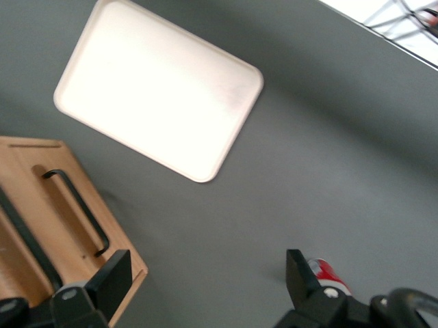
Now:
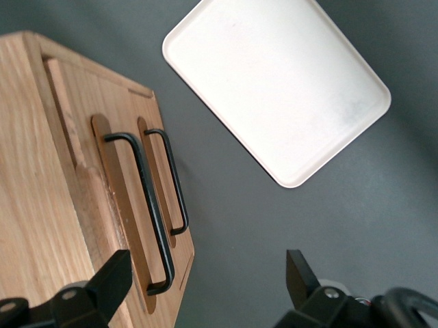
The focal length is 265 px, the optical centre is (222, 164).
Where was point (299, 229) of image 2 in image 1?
[233, 216]
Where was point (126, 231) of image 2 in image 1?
[3, 258]
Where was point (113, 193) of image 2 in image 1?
out of view
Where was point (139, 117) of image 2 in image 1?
[35, 166]
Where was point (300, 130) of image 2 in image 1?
[197, 128]
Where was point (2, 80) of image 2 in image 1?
out of view
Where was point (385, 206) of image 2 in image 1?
[299, 167]
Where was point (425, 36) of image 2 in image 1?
[267, 15]
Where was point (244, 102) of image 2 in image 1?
[141, 122]
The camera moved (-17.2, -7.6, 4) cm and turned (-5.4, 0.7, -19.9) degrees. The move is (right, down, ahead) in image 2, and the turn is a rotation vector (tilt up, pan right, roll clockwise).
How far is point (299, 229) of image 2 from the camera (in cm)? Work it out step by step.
In image 1: (233, 216)
Lens distortion: small
Without the rotation = (233, 216) rotated by (5.4, -0.7, 19.9) degrees = (216, 191)
Shift in x = 216 - 299 = -83 px
Pixels from centre = 216 - 222 = -6 px
Depth = (focal length * move right - pixels from centre * move ahead) / shift = (265 * (-17.2) - (-6) * 4) / (-83) = (-4558 - (-24)) / (-83) = -4534 / (-83) = 54.6 cm
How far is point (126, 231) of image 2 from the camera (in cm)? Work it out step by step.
In image 1: (3, 258)
Lens distortion: small
Without the rotation = (3, 258) rotated by (5.4, -0.7, 19.9) degrees = (-14, 153)
Shift in x = -14 - 126 = -140 px
Pixels from centre = -14 - 222 = -236 px
Depth = (focal length * move right - pixels from centre * move ahead) / shift = (265 * (-17.2) - (-236) * 4) / (-140) = (-4558 - (-944)) / (-140) = -3614 / (-140) = 25.8 cm
